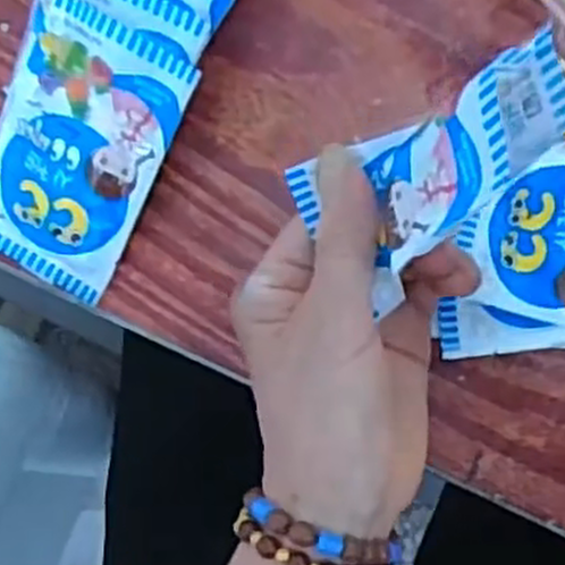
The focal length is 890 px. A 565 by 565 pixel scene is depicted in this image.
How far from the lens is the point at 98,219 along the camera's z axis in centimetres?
38.3

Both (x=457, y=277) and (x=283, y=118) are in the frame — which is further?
(x=283, y=118)

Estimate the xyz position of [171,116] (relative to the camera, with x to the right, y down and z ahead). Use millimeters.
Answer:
(-43, -64, 373)

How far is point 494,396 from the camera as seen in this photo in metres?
0.36

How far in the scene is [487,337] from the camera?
0.36 m

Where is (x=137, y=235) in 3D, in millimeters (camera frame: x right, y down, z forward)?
(-61, -18, 390)

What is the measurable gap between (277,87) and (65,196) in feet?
0.33

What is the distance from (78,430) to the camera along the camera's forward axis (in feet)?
1.64

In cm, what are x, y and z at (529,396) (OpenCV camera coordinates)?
(10.2, 4.7, 36.3)

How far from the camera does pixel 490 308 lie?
360 mm

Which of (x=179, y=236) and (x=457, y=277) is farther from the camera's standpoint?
(x=179, y=236)

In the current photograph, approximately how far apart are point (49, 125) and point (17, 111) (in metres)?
0.02

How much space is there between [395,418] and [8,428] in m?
0.20

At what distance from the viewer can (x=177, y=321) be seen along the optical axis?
383 millimetres

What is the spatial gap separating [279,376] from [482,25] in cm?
19.4

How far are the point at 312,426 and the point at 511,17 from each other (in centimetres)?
21.2

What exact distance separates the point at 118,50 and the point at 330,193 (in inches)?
4.76

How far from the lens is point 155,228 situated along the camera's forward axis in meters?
0.39

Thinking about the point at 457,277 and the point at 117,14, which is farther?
the point at 117,14

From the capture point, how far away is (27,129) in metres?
0.38

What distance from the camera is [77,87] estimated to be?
372 millimetres
